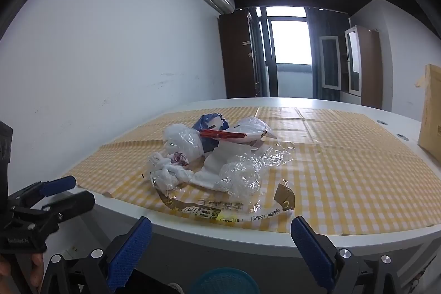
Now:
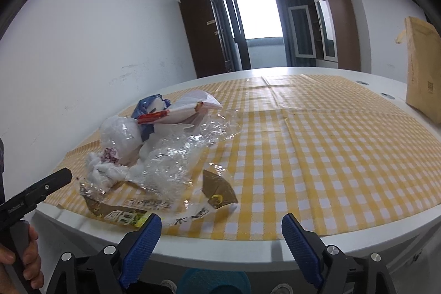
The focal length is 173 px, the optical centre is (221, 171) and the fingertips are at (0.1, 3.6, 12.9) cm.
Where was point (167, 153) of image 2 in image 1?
[244, 168]
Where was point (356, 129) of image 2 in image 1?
[372, 167]
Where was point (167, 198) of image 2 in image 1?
[244, 201]
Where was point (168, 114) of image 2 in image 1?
[245, 137]
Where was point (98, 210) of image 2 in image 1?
[170, 204]
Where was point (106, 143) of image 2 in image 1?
[172, 147]
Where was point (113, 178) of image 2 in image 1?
[181, 179]
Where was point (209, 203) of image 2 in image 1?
[282, 206]
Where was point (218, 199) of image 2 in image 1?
[286, 205]
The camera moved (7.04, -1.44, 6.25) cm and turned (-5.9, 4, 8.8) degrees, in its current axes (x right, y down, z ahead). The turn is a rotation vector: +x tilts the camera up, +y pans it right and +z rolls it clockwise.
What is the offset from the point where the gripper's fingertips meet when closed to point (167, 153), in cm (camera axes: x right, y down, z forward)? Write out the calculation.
In image 1: (244, 168)
Lens distortion: small
With the camera's turn undone = (244, 168) rotated by (5.9, -4, -8.8) degrees = (230, 148)
Disparity in x = 230 - 167 = 63 px
Pixels from centre = 230 - 221 = 9 px
Depth = (focal length × move right - pixels from centre × move ahead) / disparity = (173 × 7.04 - 9 × 6.25) / 63 = (1217.92 - 56.25) / 63 = 1161.67 / 63 = 18.4 cm
Right of the camera ≈ -6.0 cm
Down from the camera ≈ -2.0 cm
From the fingertips = (right, down, depth) - fingertips = (-6.0, -2.0, 18.4) - (0.1, 3.6, 12.9) = (-6.1, -5.6, 5.5) cm
Would the fingertips close on that exact spot? no
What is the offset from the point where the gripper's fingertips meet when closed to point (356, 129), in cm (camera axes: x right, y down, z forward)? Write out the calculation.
In image 1: (372, 167)
Lens distortion: too large to triangulate
Estimated depth ≈ 22.0 cm
Right of the camera ≈ 23.0 cm
Down from the camera ≈ -7.2 cm
From the fingertips = (right, down, depth) - fingertips = (23.0, -7.2, 22.0) - (0.1, 3.6, 12.9) = (22.9, -10.8, 9.1) cm
Would the fingertips close on that exact spot? no
